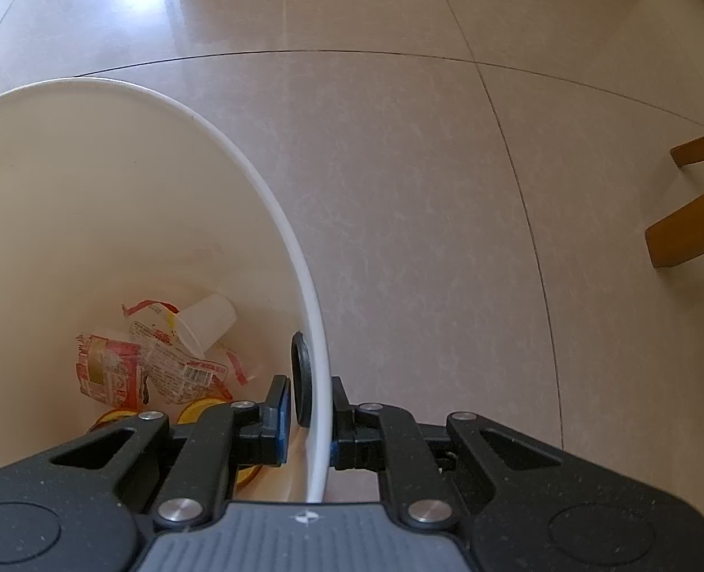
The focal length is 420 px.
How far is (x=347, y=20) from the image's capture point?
1.732ft

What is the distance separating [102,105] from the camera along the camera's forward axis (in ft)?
0.438

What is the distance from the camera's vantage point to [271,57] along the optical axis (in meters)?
0.488

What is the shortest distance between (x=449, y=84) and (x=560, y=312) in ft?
1.064

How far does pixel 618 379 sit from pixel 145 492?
535 millimetres

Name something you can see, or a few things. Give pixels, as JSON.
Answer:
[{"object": "white bin", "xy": [298, 253]}, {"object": "small cup", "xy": [208, 324]}]

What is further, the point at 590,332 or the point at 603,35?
the point at 603,35

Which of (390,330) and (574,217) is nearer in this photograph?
(390,330)

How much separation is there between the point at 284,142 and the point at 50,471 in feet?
1.451

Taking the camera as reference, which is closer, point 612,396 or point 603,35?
point 612,396

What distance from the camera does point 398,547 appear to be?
0.169 feet

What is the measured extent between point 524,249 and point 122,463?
47.4 cm

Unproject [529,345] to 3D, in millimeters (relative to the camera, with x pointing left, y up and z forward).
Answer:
(-195, -64, 435)

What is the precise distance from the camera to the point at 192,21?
0.491 m

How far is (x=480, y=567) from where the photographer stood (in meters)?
0.046

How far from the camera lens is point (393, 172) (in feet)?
1.521

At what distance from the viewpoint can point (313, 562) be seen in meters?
0.048

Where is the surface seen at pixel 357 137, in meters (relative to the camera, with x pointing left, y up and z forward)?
(-0.009, 0.171, 0.470)
